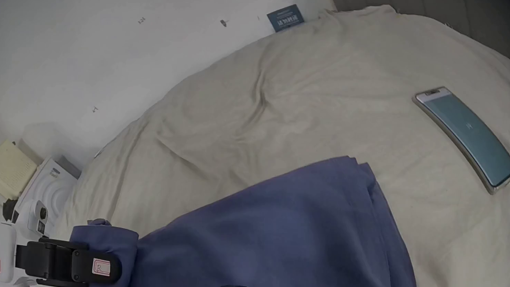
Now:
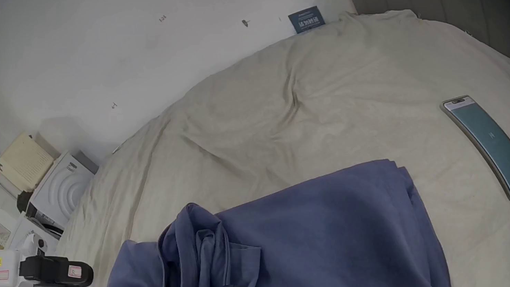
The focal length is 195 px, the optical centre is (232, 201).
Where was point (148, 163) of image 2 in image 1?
[125, 167]
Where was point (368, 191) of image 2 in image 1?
[321, 191]
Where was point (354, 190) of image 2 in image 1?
[306, 190]
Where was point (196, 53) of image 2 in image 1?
[174, 54]
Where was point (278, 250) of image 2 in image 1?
[229, 252]
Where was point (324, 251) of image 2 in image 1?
[273, 253]
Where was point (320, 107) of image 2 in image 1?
[286, 106]
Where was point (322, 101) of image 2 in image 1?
[288, 99]
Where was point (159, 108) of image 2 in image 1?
[139, 110]
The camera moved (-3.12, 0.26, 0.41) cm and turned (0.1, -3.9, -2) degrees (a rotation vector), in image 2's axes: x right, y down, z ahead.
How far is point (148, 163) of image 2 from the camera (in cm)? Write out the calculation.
Match in image 1: (125, 167)
Lens distortion: too large to triangulate
Estimated depth ≈ 53.1 cm
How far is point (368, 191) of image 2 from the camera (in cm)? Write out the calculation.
Match in image 1: (321, 191)
Lens distortion: too large to triangulate
Estimated depth ≈ 13.6 cm
